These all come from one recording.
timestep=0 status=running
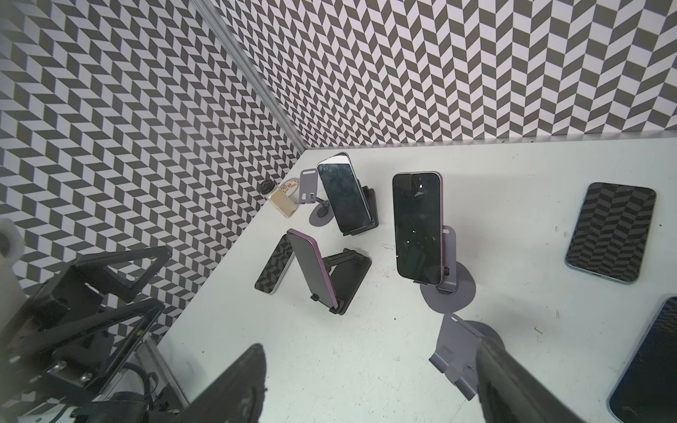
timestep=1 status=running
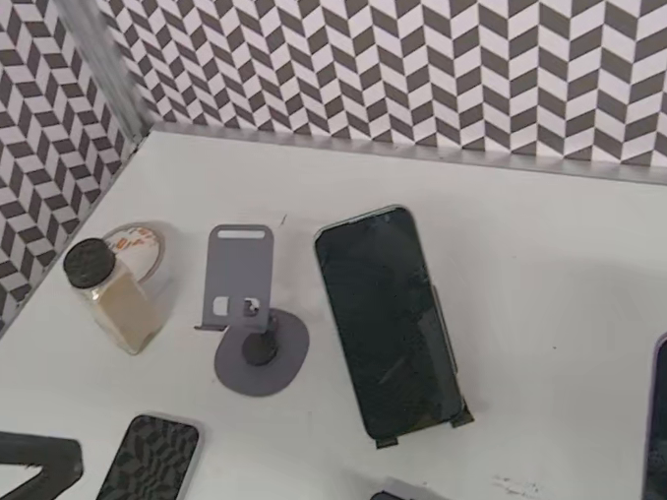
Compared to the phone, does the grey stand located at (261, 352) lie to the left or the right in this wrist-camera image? left
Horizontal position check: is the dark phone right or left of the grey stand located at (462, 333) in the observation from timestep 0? left
